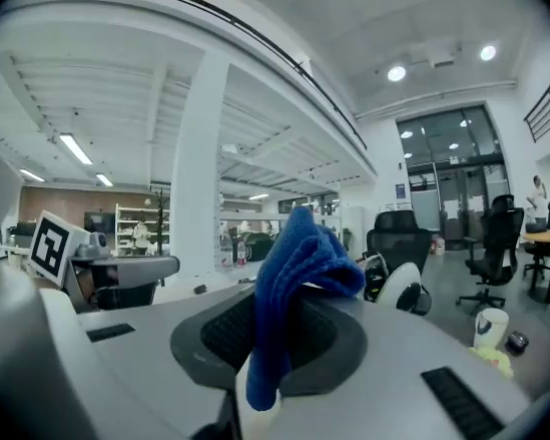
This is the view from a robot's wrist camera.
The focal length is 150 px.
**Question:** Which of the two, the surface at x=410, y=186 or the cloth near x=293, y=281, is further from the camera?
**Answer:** surface at x=410, y=186

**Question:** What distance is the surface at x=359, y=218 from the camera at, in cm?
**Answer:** 462

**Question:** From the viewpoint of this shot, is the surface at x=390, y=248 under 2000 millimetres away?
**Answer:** Yes

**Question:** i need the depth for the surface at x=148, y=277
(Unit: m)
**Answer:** 0.14

